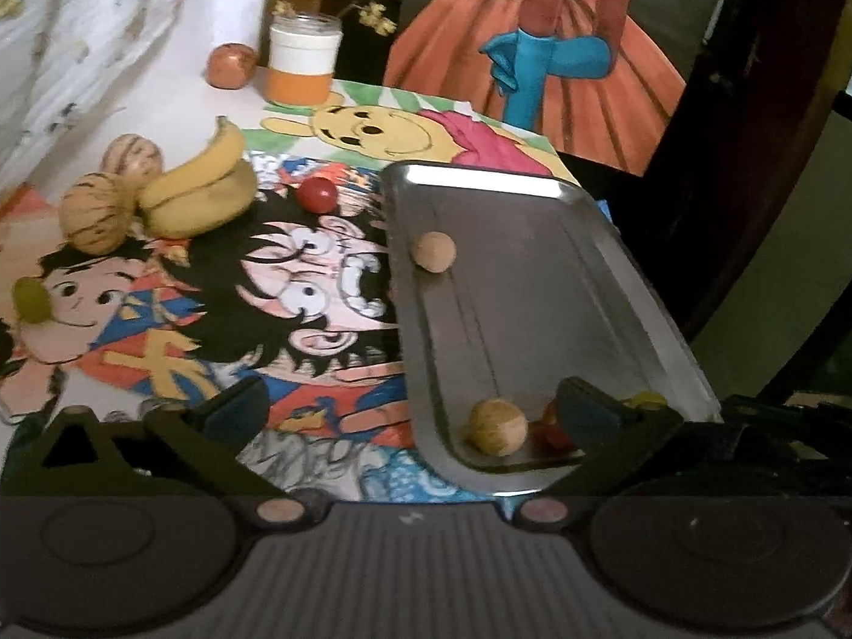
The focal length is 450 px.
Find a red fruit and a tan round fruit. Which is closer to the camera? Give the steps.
Red fruit: at (315, 194), depth ≈ 32.3 cm
Tan round fruit: at (497, 424), depth ≈ 19.6 cm
Compare the depths: 19.6 < 32.3
Closer: tan round fruit
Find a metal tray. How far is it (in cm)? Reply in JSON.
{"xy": [541, 298], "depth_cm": 31.0}
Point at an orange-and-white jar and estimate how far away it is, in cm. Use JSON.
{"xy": [305, 41], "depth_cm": 44.3}
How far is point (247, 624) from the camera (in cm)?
3.6
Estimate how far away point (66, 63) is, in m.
0.23
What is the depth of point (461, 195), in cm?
39.7
